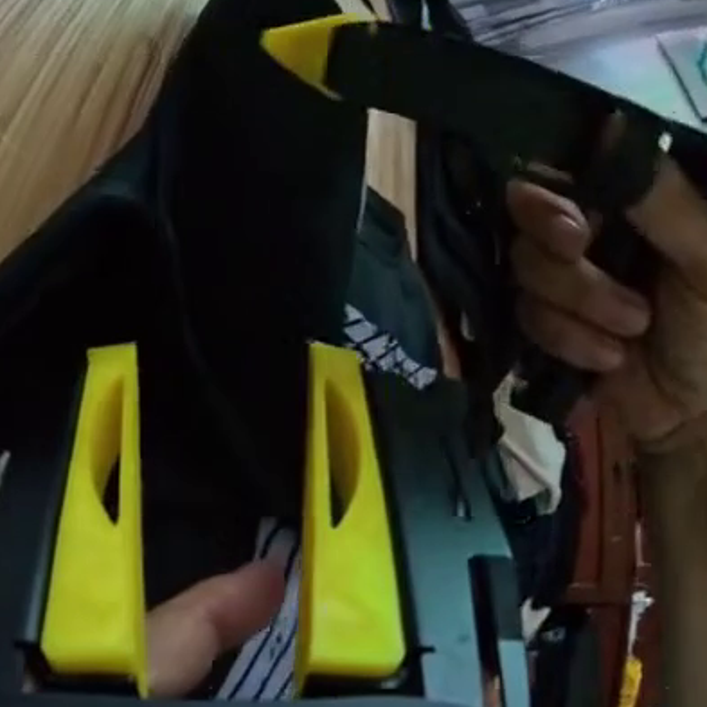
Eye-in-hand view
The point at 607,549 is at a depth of 54.3in.
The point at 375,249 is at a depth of 17.7in.
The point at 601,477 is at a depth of 57.2in.
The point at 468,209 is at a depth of 33.2in.
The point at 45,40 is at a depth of 6.6in.
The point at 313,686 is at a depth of 2.4in.
